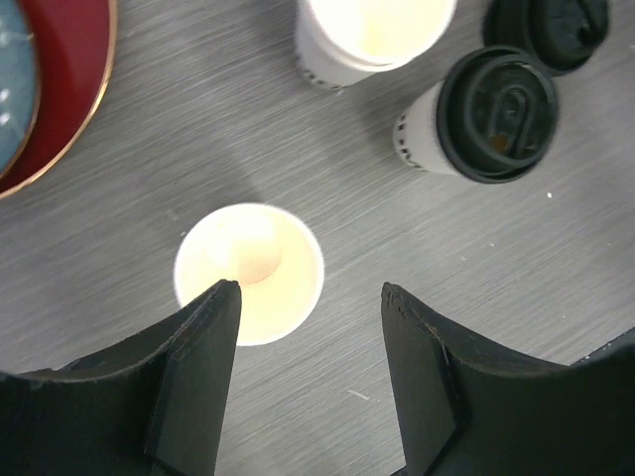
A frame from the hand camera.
### Say whether the black lid at (561, 32) is less than 0.47 m from the pincer tips.
yep

### Tell the distance of the fingers tips to the blue plate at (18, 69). Reply in plain English.
From the fingertips, the distance to the blue plate comes to 0.275 m.

### how much left or right till im lined up with the cup at (483, 124)
Reply in plain English.
The lateral move that lines the hand up with the cup at (483, 124) is 0.107 m right.

### Robot, how far forward along the gripper's axis is the cup at (483, 124) from your fingertips? Reply in plain English.
Ignoring sideways offset, the cup at (483, 124) is ahead of the fingertips along the gripper's axis by 0.127 m.

